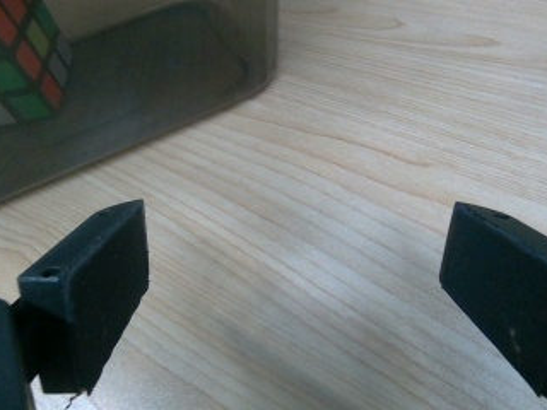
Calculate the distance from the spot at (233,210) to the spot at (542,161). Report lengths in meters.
0.124 metres
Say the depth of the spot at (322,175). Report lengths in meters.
0.157 metres
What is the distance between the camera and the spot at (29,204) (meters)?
0.163 metres
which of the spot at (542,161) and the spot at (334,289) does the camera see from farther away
the spot at (542,161)
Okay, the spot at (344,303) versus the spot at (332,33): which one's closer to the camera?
the spot at (344,303)
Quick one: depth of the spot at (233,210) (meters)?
0.151 metres
